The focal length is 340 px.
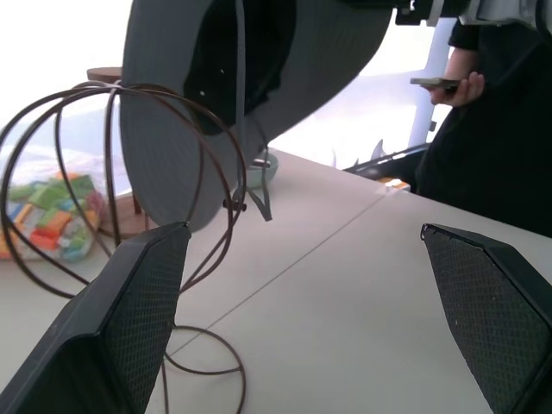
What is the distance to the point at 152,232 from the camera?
0.281ft

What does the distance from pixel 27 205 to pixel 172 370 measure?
0.304 m

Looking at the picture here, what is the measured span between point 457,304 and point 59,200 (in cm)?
51.1

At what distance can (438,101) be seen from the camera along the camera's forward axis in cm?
75.5

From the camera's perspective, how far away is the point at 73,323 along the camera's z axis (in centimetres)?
5.7

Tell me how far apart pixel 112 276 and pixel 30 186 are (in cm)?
50.7

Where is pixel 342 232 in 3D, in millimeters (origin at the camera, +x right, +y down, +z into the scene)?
(113, 40, 573)

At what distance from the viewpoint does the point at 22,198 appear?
0.450 metres

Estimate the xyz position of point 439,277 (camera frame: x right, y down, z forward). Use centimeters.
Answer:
(4.5, 1.9, 9.2)

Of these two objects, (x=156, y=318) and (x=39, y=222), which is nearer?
(x=156, y=318)

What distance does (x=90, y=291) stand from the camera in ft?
0.208

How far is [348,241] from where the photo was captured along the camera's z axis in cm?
54.9

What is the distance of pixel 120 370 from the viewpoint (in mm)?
61

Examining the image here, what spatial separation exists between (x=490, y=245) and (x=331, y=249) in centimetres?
45.6

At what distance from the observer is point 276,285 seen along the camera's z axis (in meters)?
0.443

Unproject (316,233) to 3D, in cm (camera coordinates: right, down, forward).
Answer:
(6.7, 4.0, 56.2)

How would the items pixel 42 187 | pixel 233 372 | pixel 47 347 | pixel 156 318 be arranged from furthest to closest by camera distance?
pixel 42 187 > pixel 233 372 > pixel 156 318 > pixel 47 347

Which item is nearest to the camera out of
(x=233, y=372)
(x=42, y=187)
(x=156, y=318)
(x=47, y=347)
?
(x=47, y=347)

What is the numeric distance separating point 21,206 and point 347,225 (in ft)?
1.594

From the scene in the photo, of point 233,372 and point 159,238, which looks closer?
point 159,238

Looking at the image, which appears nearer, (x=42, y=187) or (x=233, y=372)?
(x=233, y=372)

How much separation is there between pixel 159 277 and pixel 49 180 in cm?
50.9

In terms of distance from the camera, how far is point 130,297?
2.52 inches
